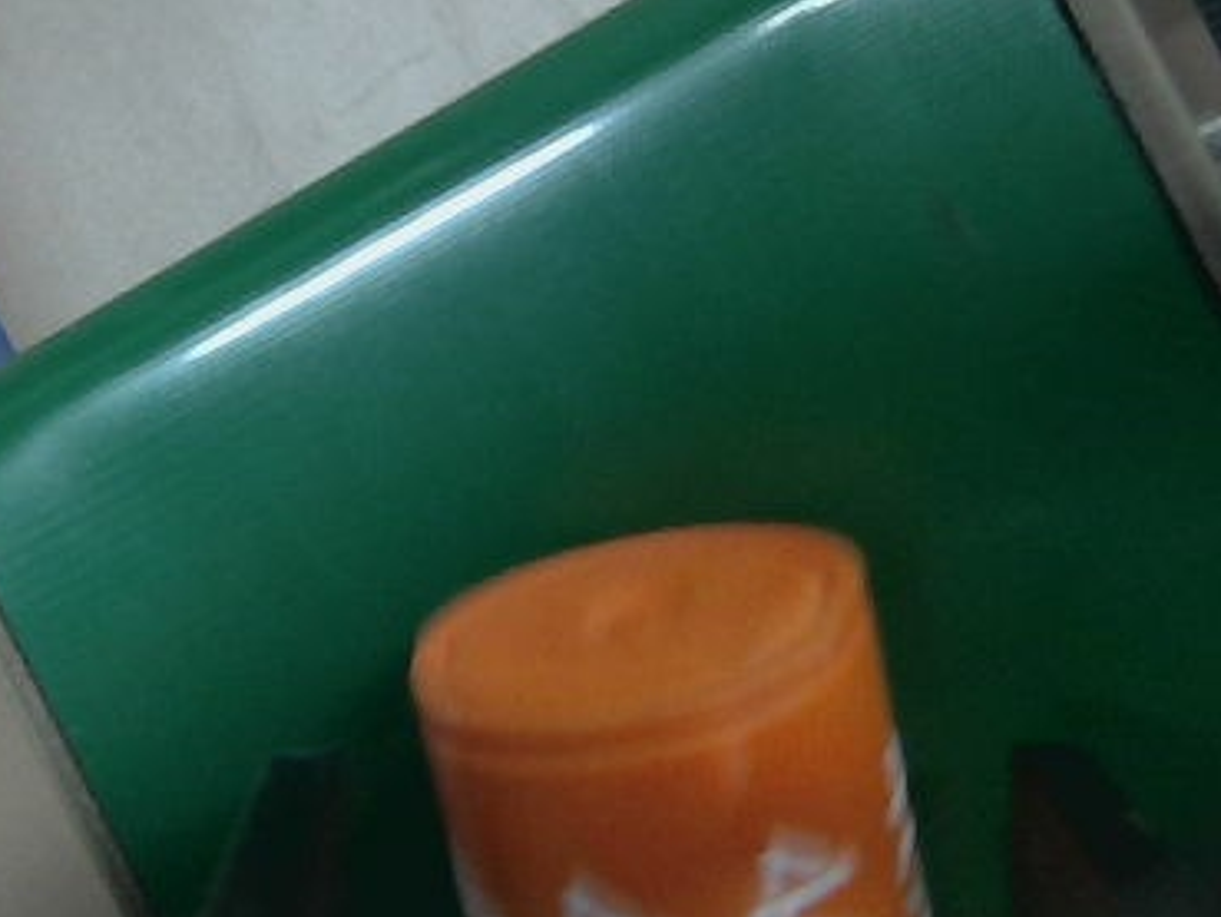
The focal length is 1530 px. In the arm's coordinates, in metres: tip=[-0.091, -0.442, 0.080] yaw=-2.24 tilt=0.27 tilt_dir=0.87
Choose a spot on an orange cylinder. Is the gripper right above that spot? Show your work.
Orange cylinder: at (663, 756)
Where the gripper would land: (664, 818)
Error right in the picture ≈ 0.005 m
Error up in the picture ≈ 0.018 m
Picture right, in the arm's axes = (cos(yaw), sin(yaw)) = (cos(-2.24), sin(-2.24)) = (-0.620, -0.784)
Picture up, in the arm's axes = (-sin(yaw), cos(yaw)) = (0.784, -0.620)
Move = error right * picture right + error up * picture up = 0.005 * (-0.620, -0.784) + 0.018 * (0.784, -0.620) = (0.011, -0.015) m
Target = tip + move = (-0.091, -0.442) + (0.011, -0.015) = (-0.080, -0.457) m
Distance to move = sqrt(0.011^2 + (-0.015)^2) = 0.019 m
Lined up (within 0.02 m)? 0.019 < 0.02, so yes
